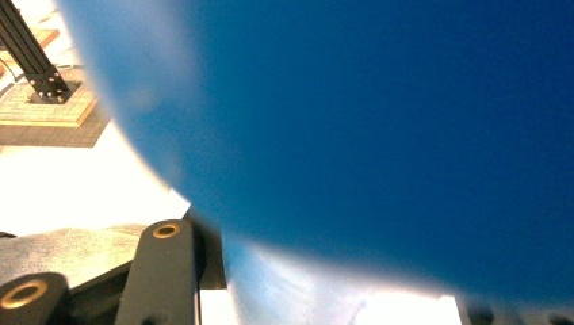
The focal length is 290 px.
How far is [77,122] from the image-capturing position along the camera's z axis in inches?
46.51

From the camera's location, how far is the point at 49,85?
1221 millimetres

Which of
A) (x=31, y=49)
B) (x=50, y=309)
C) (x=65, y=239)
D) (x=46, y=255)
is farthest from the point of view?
(x=31, y=49)

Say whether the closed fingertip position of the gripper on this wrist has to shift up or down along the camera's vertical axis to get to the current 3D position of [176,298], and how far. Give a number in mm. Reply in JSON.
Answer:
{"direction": "down", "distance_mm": 17}

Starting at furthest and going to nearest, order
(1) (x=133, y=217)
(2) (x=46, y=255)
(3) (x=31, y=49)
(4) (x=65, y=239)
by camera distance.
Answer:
(3) (x=31, y=49) > (1) (x=133, y=217) > (4) (x=65, y=239) > (2) (x=46, y=255)

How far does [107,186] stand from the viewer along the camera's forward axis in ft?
3.211

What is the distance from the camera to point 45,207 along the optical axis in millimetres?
915

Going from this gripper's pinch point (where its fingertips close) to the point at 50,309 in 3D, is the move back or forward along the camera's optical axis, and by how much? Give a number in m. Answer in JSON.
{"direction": "back", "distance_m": 0.060}

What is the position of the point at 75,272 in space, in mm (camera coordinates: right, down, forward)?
(-198, 103, 274)

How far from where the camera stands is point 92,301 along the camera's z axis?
6.4 centimetres

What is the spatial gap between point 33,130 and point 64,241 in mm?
1157

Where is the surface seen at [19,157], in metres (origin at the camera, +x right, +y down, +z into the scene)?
(-0.962, -0.019, 1.054)

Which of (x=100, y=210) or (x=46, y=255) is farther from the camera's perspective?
(x=100, y=210)

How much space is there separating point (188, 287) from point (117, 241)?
0.302 metres

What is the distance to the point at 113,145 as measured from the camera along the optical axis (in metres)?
1.112

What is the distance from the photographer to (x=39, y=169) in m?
1.019

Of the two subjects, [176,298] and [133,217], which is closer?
[176,298]

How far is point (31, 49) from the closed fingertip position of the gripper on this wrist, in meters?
1.471

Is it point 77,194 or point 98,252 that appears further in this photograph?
point 77,194

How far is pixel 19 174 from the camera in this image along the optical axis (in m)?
1.005

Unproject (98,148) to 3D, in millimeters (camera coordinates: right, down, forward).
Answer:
(-705, -56, 1098)

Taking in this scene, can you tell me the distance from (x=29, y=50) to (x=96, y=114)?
31.2cm

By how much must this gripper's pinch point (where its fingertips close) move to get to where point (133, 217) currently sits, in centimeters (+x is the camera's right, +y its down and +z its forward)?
(-47.6, 15.8, 78.4)

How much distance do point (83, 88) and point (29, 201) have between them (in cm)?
60.3

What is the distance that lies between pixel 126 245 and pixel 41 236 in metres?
0.093

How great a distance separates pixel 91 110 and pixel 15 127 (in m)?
0.270

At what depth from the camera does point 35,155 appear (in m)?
1.063
